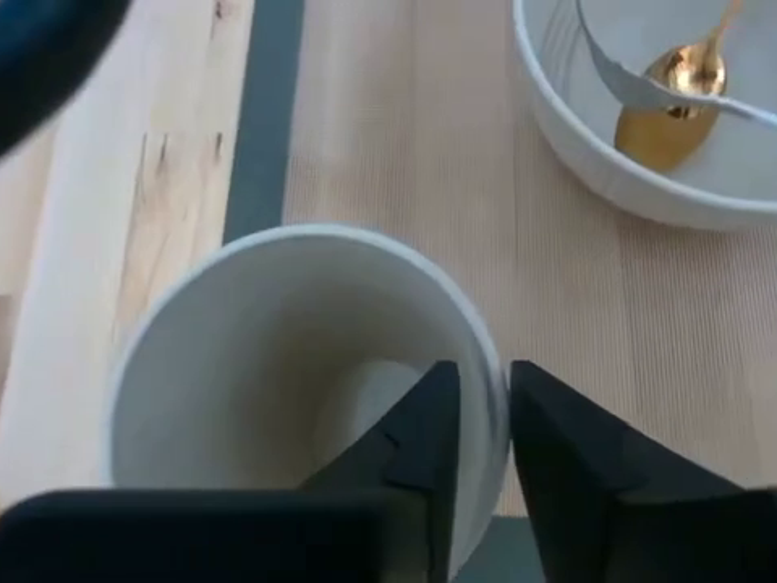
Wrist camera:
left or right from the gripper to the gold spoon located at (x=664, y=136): right
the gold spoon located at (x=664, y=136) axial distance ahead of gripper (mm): 121
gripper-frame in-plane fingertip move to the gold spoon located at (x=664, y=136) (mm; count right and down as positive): (79, -44)
